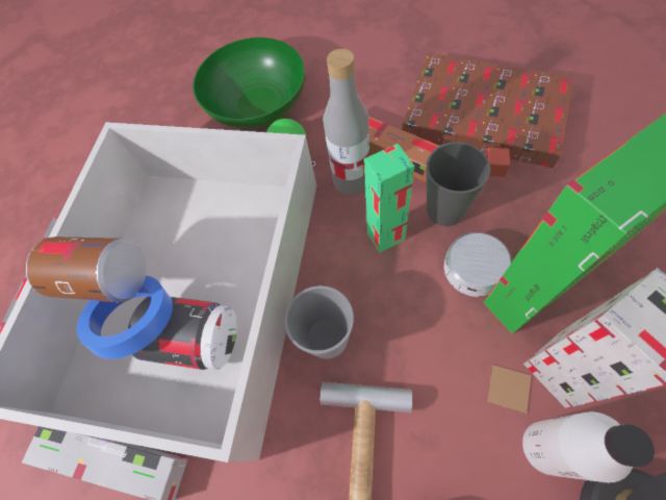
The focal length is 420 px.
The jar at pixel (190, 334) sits 49.6 centimetres from the camera.
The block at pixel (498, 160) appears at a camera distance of 62.7 centimetres.
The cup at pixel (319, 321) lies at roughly 57.4 centimetres from the camera.
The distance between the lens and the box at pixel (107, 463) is 48.9 centimetres.
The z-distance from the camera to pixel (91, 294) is 46.8 centimetres.
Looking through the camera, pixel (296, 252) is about 58.5 centimetres away.
